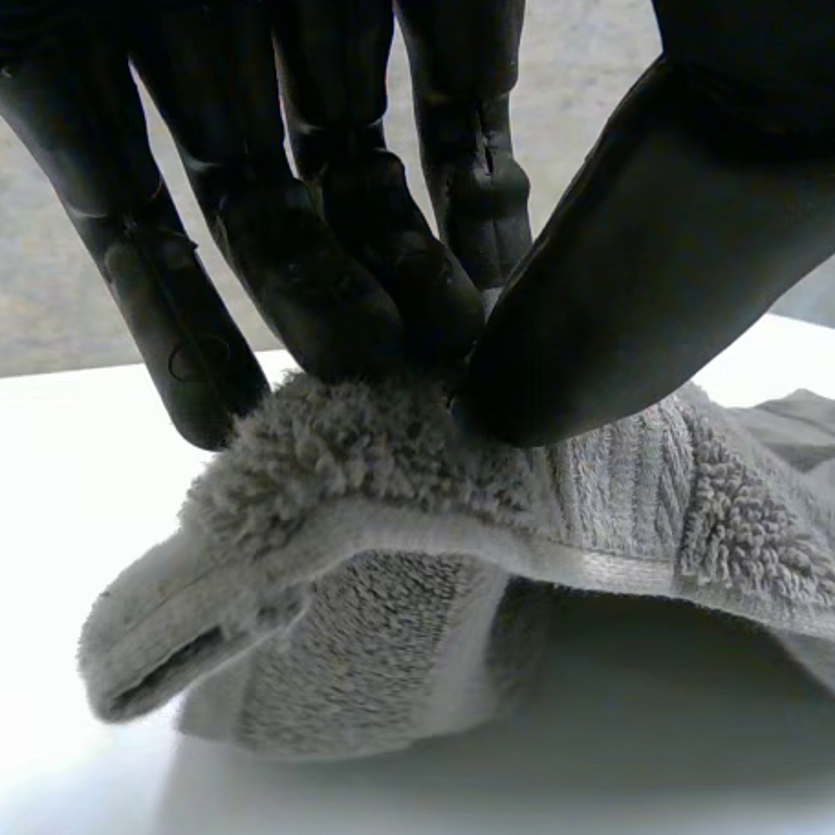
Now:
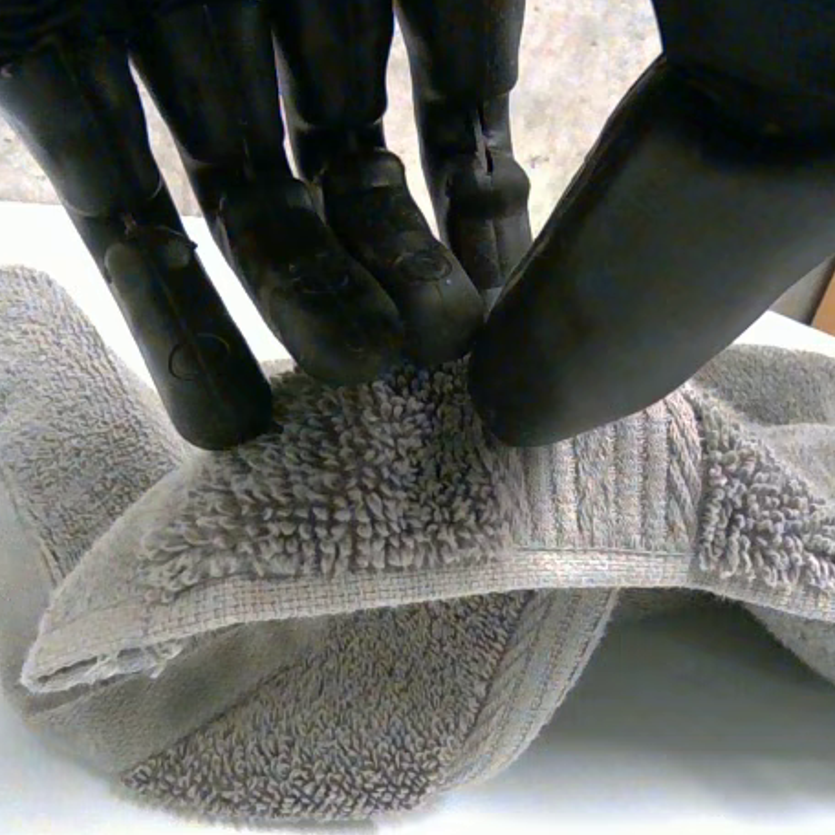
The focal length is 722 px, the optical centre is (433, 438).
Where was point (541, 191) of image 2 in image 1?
hidden
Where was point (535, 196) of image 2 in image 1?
hidden
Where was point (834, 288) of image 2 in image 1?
out of view
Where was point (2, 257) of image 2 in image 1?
hidden
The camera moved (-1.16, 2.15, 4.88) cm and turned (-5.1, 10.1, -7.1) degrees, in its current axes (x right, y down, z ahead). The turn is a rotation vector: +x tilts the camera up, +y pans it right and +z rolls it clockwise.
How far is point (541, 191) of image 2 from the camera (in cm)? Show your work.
Match in image 1: hidden, so can't triangulate
Estimated depth ≈ 91.6 cm
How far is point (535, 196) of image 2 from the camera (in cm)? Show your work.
Match in image 1: hidden, so can't triangulate
Estimated depth ≈ 91.7 cm
